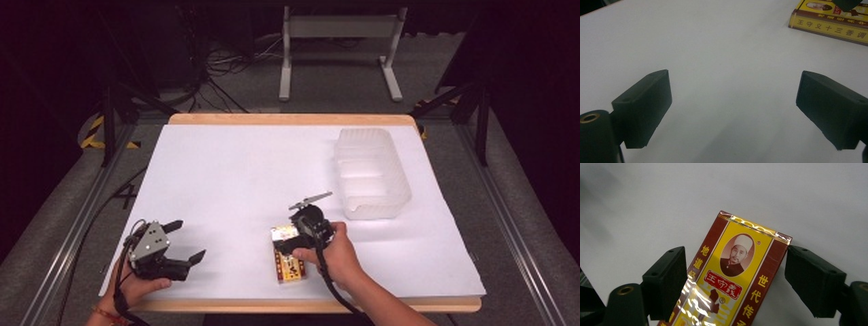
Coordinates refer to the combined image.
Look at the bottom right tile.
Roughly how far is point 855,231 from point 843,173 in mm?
53

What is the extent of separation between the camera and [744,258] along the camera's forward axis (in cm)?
10.2

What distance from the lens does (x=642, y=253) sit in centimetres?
15.8

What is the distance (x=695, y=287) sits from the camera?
9.8cm

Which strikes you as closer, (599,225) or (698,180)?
(698,180)

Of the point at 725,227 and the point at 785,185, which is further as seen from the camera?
the point at 785,185

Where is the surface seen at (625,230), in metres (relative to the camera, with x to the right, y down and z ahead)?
(-0.116, -0.017, 0.173)

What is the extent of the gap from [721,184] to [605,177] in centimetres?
17.6

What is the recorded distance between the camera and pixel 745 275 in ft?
0.33

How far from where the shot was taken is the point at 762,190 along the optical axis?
0.14 metres

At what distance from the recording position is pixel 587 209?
199mm

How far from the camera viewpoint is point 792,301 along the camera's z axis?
0.366 feet

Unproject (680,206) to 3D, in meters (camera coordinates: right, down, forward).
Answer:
(-0.047, -0.042, 0.160)

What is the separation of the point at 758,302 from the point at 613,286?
156mm

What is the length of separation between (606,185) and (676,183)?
4.40 inches

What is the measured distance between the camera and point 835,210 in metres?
0.12

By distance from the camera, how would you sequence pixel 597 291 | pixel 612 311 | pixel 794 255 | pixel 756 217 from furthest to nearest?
pixel 597 291 → pixel 756 217 → pixel 794 255 → pixel 612 311
